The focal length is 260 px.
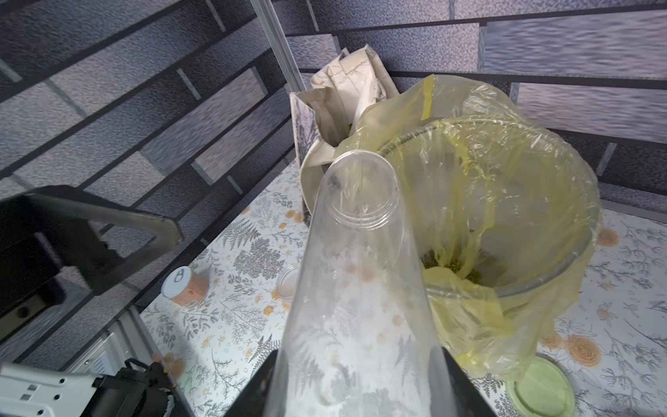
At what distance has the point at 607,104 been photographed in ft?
1.339

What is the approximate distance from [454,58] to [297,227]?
1.686ft

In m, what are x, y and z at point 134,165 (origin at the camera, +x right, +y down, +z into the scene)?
(-0.464, -0.094, 0.661)

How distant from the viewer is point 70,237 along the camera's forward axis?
17.6 centimetres

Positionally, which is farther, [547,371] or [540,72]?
[540,72]

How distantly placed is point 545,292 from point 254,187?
841 mm

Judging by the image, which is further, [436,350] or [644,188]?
[644,188]

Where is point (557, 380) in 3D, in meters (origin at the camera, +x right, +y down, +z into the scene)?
(0.312, 0.223, 0.338)

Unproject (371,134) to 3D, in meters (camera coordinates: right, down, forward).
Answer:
(0.049, -0.084, 0.324)

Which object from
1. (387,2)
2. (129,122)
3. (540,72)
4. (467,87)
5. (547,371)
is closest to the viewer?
(467,87)

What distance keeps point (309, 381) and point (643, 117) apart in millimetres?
624

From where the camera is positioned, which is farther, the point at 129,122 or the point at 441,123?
the point at 129,122

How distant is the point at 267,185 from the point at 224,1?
0.479 meters

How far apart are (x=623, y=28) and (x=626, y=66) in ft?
0.179

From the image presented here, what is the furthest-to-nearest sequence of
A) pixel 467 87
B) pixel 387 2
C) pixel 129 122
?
pixel 129 122 > pixel 387 2 > pixel 467 87

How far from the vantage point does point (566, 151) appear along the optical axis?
0.835ft

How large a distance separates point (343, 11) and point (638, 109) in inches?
23.10

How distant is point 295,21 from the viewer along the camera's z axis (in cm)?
73.2

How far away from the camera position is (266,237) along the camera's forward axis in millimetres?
736

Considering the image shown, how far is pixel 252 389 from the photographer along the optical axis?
0.074 meters

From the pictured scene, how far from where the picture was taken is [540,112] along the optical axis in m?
0.483

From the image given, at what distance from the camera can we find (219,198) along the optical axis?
84.1cm

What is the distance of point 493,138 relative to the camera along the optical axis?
322 millimetres
